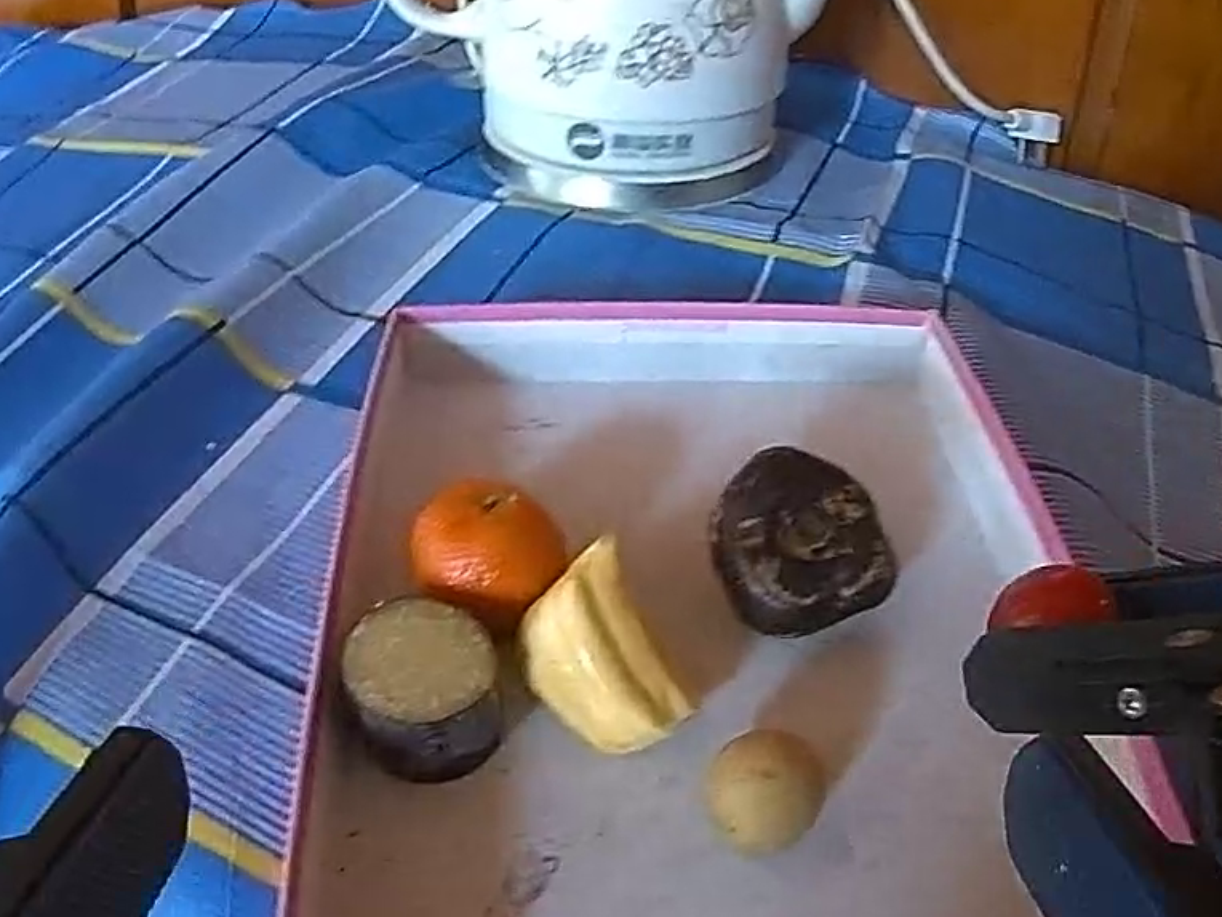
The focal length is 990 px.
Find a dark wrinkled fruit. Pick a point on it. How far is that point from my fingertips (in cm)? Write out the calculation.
Where the fingertips would meet: at (591, 702), depth ≈ 13.1 cm
Dark wrinkled fruit: at (802, 546), depth ≈ 24.6 cm
Ahead = object depth - fingertip depth = 24.6 - 13.1 = 11.5 cm
Right of the fingertips ≈ 5.3 cm
Down from the fingertips ≈ -0.9 cm
Total distance = √(ahead² + right² + down²) = √(11.5² + 5.3² + (-0.9)²) = 12.7 cm
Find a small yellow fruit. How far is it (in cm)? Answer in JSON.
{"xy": [765, 778], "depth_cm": 19.7}
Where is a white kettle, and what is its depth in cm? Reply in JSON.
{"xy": [642, 12], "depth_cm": 39.0}
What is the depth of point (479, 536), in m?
0.236
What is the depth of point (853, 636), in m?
0.254
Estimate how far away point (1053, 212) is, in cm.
46.8
